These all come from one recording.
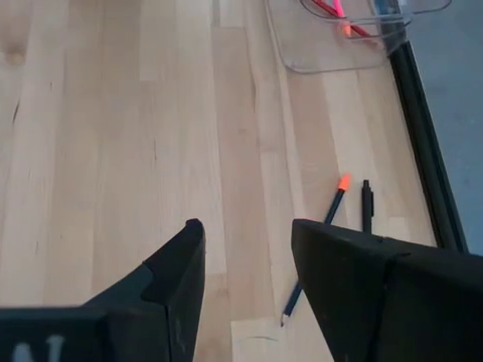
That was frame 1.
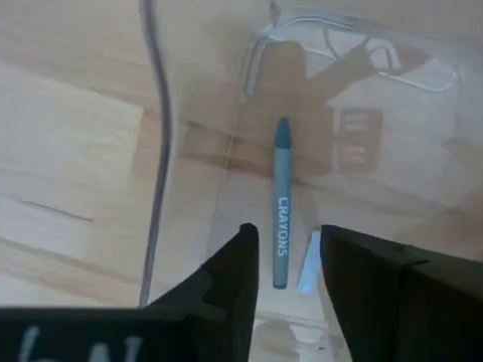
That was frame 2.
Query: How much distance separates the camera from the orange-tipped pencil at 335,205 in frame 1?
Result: 0.38 metres
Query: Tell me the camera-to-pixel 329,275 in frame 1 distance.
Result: 0.08 metres
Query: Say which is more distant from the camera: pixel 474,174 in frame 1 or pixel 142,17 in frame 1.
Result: Pixel 474,174 in frame 1
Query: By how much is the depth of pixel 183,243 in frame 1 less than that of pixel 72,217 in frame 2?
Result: 0.10 metres
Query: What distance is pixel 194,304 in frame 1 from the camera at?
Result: 0.08 metres
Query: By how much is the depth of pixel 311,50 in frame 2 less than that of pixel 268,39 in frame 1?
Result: 0.30 metres
